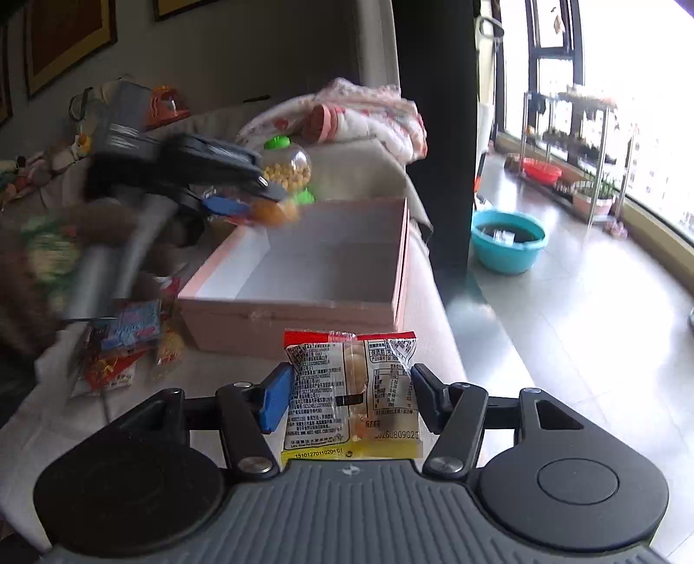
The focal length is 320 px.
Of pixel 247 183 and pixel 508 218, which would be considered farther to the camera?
pixel 508 218

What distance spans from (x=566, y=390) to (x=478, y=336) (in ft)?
1.203

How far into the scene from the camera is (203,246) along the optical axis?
1.641 ft

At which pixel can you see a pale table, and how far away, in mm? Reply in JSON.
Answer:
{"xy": [434, 304], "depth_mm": 332}

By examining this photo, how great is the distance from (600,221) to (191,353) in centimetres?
227.5

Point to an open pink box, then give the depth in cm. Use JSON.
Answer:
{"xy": [304, 304], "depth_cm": 24.0}

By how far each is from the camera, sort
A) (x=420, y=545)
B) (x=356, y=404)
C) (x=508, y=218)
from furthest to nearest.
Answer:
(x=508, y=218)
(x=356, y=404)
(x=420, y=545)

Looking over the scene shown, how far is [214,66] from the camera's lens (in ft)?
3.230

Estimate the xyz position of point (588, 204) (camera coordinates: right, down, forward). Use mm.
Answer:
(1520, -564, 1603)

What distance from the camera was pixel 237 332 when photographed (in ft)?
0.907

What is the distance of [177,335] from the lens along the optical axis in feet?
0.999

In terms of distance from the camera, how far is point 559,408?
72mm

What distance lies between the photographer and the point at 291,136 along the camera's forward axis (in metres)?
0.514

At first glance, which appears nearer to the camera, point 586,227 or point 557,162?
point 586,227

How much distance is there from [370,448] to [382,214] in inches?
12.70

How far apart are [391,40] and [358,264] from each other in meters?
0.686

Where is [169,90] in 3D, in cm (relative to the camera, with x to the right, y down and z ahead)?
(-72.8, -81.4, 95.9)

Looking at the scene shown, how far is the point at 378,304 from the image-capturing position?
9.09 inches

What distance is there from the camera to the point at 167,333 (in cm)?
30.2
